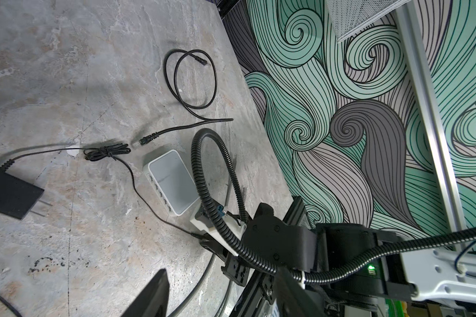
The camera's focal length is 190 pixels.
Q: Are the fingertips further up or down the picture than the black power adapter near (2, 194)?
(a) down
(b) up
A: a
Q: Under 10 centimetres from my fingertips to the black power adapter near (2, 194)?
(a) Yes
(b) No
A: b
